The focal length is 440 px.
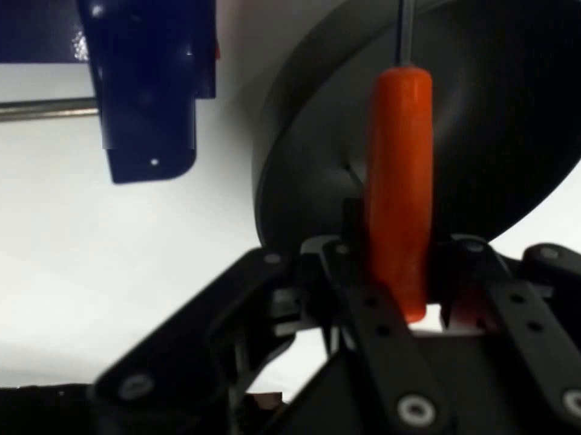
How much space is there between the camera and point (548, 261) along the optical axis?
11.6cm

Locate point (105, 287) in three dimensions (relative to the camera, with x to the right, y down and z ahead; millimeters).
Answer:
(-126, 48, 311)

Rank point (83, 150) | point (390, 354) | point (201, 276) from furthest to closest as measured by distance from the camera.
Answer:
point (201, 276), point (83, 150), point (390, 354)

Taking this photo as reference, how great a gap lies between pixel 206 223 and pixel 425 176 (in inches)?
7.43

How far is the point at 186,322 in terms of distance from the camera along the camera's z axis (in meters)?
0.098

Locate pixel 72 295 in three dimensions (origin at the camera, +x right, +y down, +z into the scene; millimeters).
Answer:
(-146, 52, 307)

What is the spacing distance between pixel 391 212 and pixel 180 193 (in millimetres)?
169

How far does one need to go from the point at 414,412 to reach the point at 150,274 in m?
0.269

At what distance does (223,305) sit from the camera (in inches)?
4.11

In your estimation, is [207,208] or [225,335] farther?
[207,208]

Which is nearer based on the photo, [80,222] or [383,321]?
[383,321]

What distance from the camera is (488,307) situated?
0.315 ft

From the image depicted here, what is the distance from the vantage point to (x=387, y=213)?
0.135 metres

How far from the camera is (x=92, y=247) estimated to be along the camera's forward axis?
282mm

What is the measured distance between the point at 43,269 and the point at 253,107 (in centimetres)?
16.6

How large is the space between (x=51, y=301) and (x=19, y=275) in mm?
33

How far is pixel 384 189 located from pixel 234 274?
2.07 inches

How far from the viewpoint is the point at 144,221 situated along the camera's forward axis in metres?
0.279

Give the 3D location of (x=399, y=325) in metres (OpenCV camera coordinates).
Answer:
(0.022, 0.022, 0.090)

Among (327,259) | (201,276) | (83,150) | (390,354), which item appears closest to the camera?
(390,354)

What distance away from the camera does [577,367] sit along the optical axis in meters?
0.077

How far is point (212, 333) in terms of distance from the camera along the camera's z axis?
9.5 centimetres
